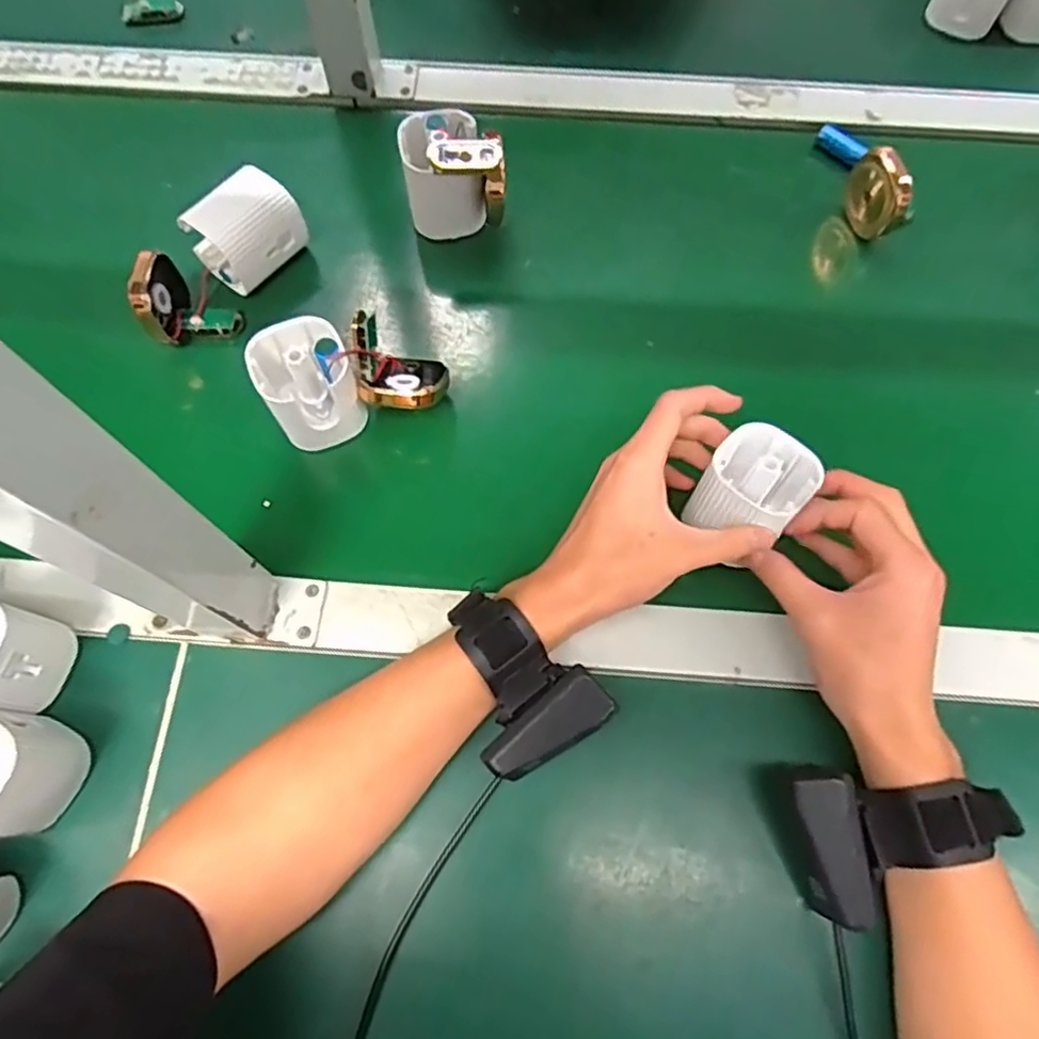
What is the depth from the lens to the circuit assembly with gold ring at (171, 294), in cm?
45.6
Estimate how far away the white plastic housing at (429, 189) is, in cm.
48.5
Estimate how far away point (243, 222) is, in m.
0.450
